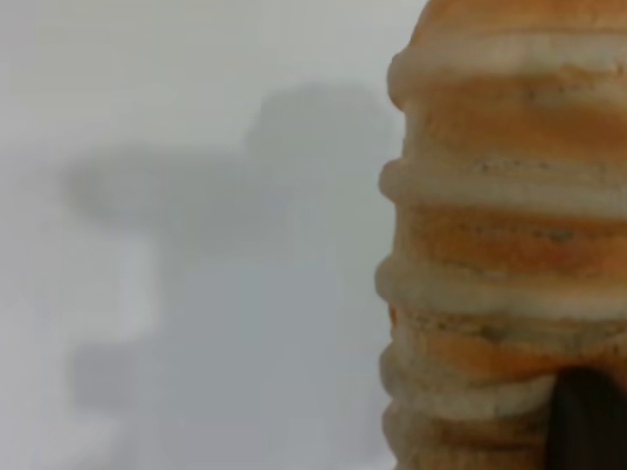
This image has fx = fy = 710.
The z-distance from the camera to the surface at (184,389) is 284 millimetres.
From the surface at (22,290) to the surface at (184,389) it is 71 millimetres.
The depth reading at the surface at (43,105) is 276 millimetres.
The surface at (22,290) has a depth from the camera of 276 millimetres.
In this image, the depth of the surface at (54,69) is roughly 276 millimetres.
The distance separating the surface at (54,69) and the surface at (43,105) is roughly 14 millimetres.
